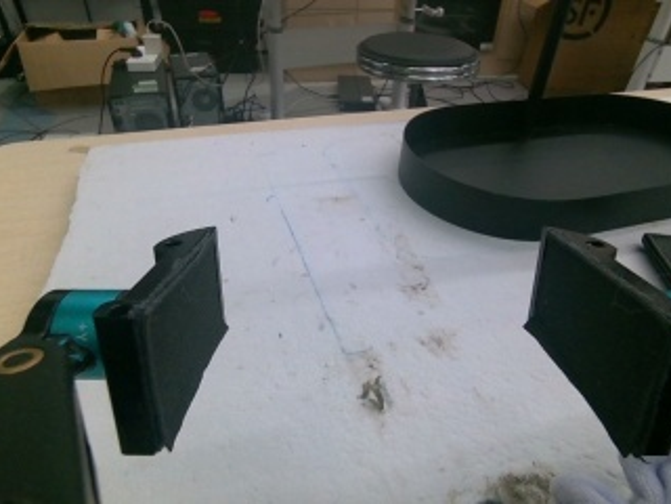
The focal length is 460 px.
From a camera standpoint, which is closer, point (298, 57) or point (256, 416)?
point (256, 416)

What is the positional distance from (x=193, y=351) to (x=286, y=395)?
0.11m

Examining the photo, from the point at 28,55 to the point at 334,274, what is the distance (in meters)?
2.27

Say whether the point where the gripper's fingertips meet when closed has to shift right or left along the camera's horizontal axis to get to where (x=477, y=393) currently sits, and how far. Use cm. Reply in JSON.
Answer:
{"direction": "right", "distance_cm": 5.0}

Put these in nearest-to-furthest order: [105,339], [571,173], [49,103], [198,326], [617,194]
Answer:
[105,339] → [198,326] → [617,194] → [571,173] → [49,103]

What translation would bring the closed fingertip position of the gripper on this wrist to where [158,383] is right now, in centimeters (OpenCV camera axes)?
(-3.9, 1.4, -3.9)

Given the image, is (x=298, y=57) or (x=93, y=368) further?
(x=298, y=57)

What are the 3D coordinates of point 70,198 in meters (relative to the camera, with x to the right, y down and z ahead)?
(-0.197, -0.040, 0.337)

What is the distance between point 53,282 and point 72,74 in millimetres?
2137

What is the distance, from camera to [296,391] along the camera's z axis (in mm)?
192

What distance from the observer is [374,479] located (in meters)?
0.16

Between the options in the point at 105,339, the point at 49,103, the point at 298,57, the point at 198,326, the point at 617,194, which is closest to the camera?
the point at 105,339

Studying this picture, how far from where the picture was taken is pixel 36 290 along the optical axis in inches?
10.25

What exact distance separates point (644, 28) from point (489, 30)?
2.743 ft

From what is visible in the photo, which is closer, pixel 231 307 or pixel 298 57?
pixel 231 307

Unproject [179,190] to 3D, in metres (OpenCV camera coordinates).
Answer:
(-0.110, -0.044, 0.321)

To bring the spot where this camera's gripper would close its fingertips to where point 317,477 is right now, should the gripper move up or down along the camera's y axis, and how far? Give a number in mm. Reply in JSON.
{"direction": "down", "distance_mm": 74}

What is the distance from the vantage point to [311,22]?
1804 mm

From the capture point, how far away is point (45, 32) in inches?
83.61

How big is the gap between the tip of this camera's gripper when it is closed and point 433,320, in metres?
0.12

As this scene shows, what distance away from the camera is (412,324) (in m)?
0.23

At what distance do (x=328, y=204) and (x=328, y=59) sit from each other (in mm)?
1693

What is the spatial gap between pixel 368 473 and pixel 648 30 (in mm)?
2617

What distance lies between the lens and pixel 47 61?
6.344 feet

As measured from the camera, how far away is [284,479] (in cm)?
16.3

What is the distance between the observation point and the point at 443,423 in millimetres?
182

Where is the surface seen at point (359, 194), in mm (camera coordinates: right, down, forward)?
(17, -41, 325)
